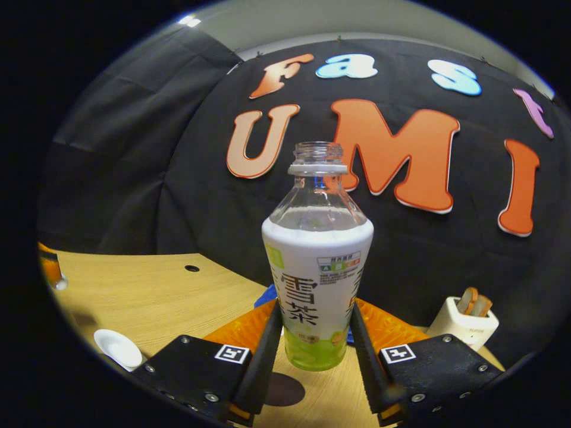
(1) Please compare the spot at (x=303, y=327) and the spot at (x=174, y=323) and say which is nearer to the camera.
Solution: spot at (x=303, y=327)
(2) What's the distance to the spot at (x=330, y=167) from the camera position, in inches? No need to be exact. Leave out the unit.
Solution: 3
(3) closest to cam between the spot at (x=246, y=220) and the spot at (x=283, y=217)?
Solution: spot at (x=283, y=217)
(4) Distance of the spot at (x=174, y=323) relative to the spot at (x=246, y=220), in inches? No need to be exact. Leave out the unit.
Solution: 15
(5) How far is the spot at (x=238, y=173) from me, looking through this camera, in inches? No need to be exact. Leave out the unit.
Solution: 23
